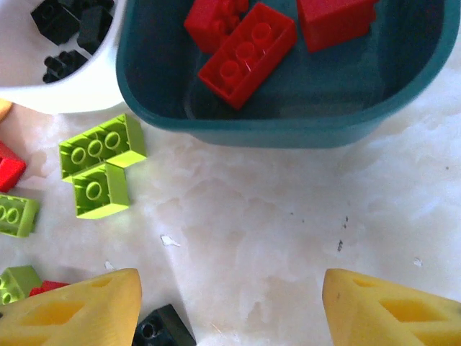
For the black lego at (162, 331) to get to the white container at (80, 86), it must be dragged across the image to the left.
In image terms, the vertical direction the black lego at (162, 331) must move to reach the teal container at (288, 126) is up.
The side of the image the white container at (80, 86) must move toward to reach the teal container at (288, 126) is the right.
